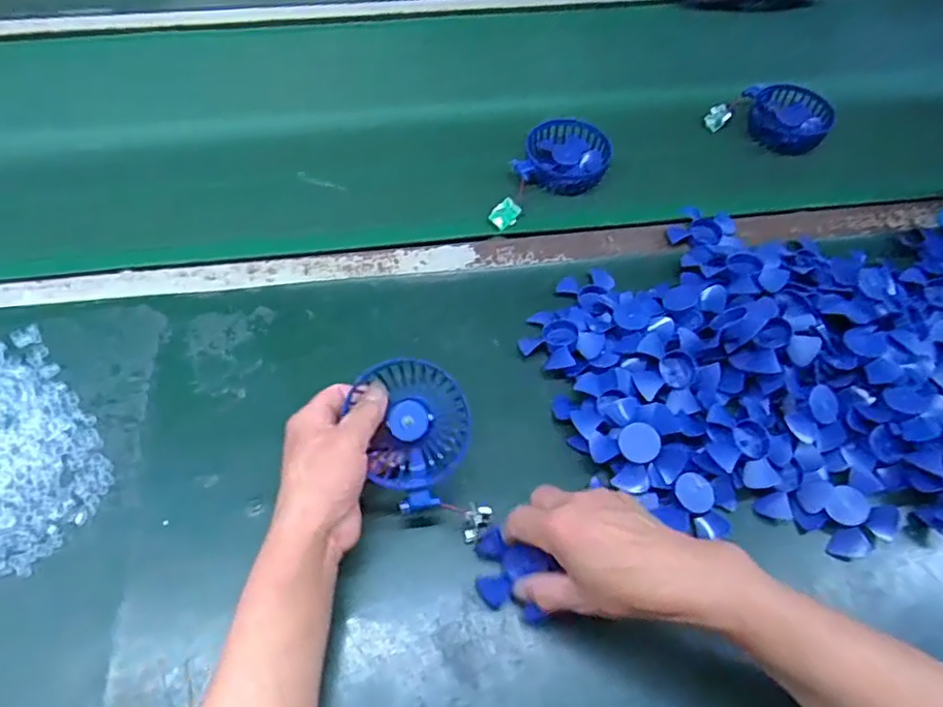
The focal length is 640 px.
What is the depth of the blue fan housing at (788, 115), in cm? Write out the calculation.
Edges: (747, 119), (835, 119)
Real span ≈ 10.5 cm
Span in pixels = 835 - 747 = 88 px
Depth = focal length × real span / span in pixels = 640 × 10.5 / 88 = 76.4 cm
